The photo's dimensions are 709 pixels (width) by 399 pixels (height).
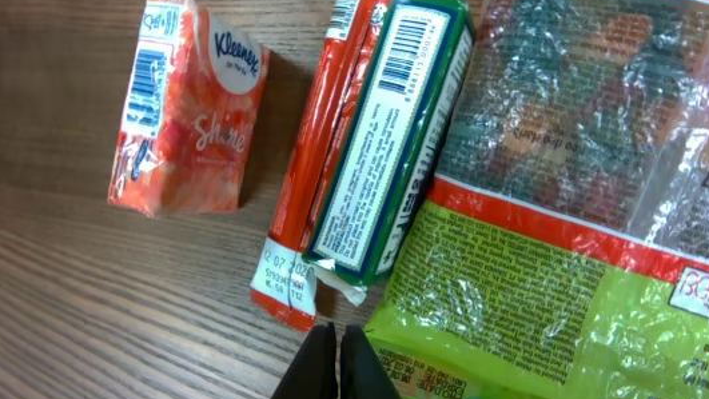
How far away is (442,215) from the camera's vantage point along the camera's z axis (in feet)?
0.460

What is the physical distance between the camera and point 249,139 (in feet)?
0.583

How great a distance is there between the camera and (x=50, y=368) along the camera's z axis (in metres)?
0.231

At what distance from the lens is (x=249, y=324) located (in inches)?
7.49

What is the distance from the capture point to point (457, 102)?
0.138 metres

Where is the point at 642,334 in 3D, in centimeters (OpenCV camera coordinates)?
(8.4, 3.9, 13.0)

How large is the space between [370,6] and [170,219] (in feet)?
0.432

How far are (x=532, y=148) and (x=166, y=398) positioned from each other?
0.643ft

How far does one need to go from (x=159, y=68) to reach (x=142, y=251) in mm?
106

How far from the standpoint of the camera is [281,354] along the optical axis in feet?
0.609

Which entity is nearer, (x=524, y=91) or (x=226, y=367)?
(x=524, y=91)

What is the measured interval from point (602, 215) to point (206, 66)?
5.24 inches

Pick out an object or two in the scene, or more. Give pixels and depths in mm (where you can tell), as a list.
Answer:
- red stick packet (329,148)
- orange Kleenex tissue pack (187,107): 140 mm
- dark green box (394,135): 133 mm

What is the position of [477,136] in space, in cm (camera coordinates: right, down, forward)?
(3.8, -2.0, 13.6)

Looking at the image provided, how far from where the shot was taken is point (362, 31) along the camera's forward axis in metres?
0.160

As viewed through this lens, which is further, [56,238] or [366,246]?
[56,238]

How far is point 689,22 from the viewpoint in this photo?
0.386ft

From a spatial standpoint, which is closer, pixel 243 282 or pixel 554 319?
pixel 554 319
